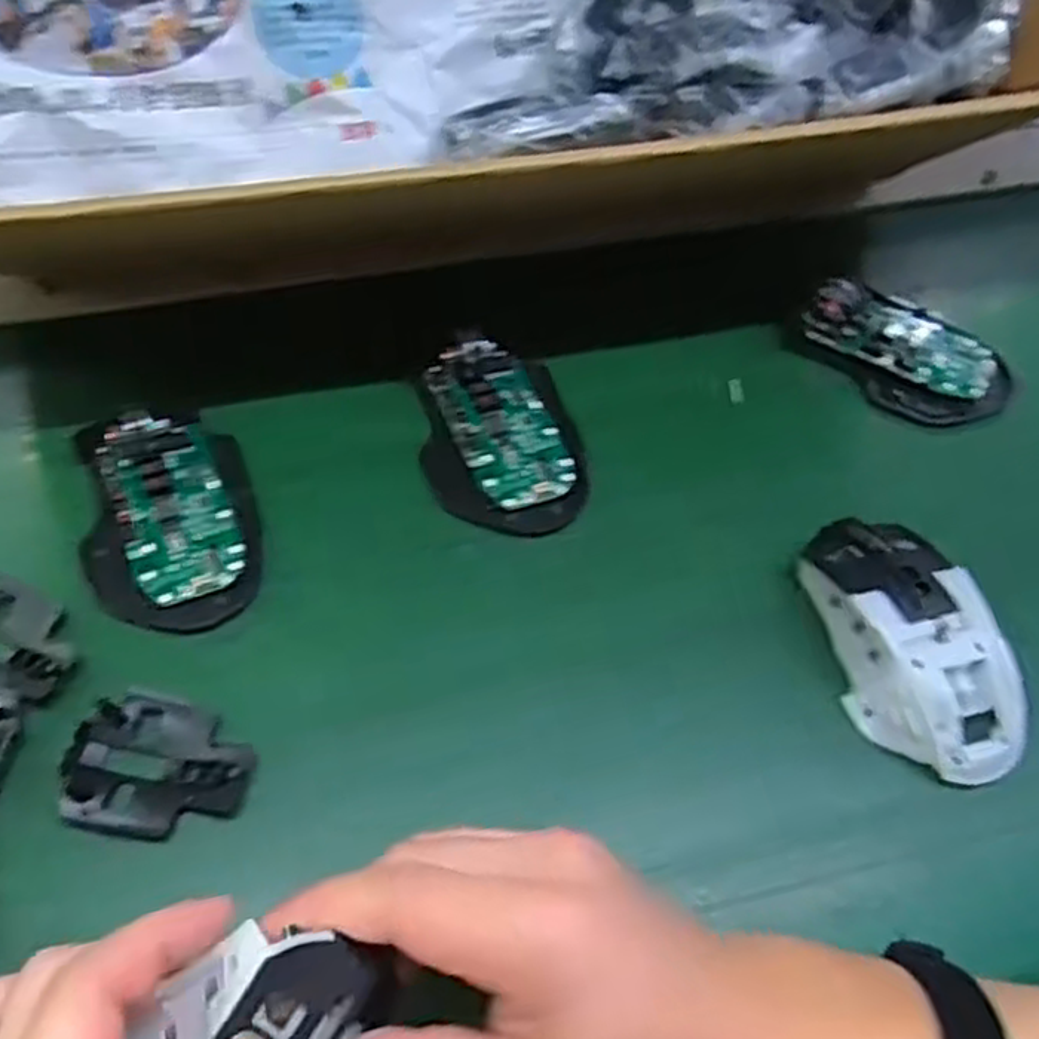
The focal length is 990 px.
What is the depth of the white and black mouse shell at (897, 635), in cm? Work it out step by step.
Opposite edges: (866, 522), (961, 786)
Physical size ~ 11.5 cm
Size in pixels = sqrt((961 - 866)**2 + (786 - 522)**2) = 281 px
Depth = focal length * physical size / size in pixels = 990 * 11.5 / 281 = 40.5 cm
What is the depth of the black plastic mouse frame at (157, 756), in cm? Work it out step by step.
Opposite edges: (59, 765), (256, 765)
Physical size ~ 7.3 cm
Size in pixels = 256 - 59 = 197 px
Depth = focal length * physical size / size in pixels = 990 * 7.3 / 197 = 36.7 cm
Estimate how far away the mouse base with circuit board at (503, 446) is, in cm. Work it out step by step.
Opposite edges: (503, 344), (503, 533)
Physical size ~ 8.8 cm
Size in pixels = 533 - 344 = 189 px
Depth = focal length * physical size / size in pixels = 990 * 8.8 / 189 = 46.1 cm
